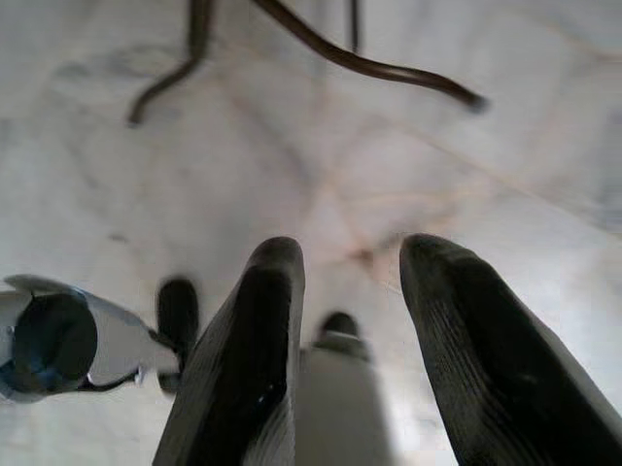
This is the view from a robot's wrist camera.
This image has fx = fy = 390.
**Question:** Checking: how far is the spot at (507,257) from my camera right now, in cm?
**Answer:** That's 60.6cm.

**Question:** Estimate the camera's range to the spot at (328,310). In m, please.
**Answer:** About 0.641m from the camera.

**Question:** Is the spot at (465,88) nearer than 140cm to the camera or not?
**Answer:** Yes.

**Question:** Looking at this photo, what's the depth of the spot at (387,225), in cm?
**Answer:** Around 64.4cm.

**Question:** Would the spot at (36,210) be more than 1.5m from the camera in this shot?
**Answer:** No.

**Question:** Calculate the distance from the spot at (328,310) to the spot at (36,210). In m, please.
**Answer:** Roughly 0.655m in a straight line.

